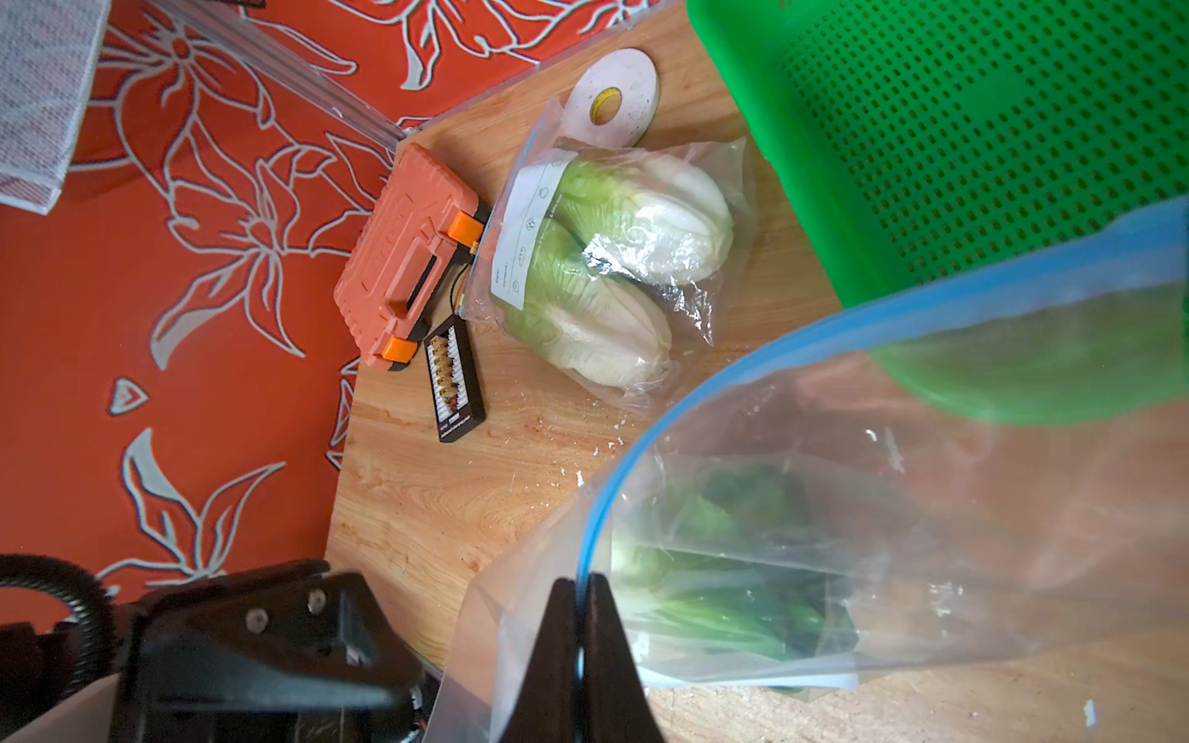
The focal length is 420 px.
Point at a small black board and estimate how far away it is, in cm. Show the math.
Pixel: (453, 379)
Opposite edges: (444, 321), (463, 434)
Apparent size = sqrt((463 - 444)^2 + (434 - 321)^2) = 115 px
Physical size ≈ 14.5 cm
Depth = focal length * physical size / apparent size = 420 * 14.5 / 115 = 53.0 cm
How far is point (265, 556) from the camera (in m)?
0.64
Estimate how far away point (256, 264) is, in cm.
63.1
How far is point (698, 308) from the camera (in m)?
0.34
